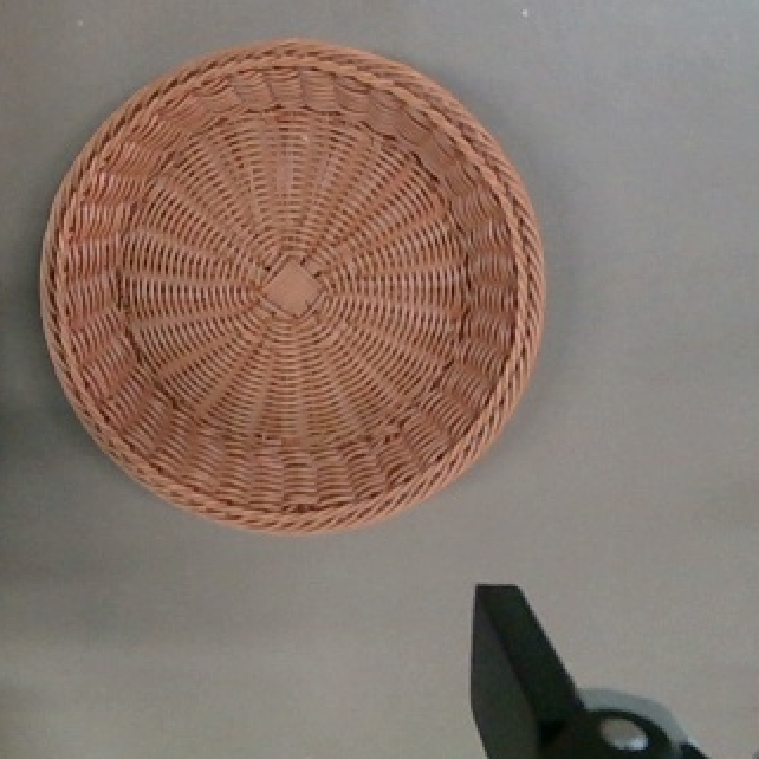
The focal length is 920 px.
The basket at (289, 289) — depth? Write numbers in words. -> fifty-seven centimetres
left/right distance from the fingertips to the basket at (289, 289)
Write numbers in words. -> right two centimetres
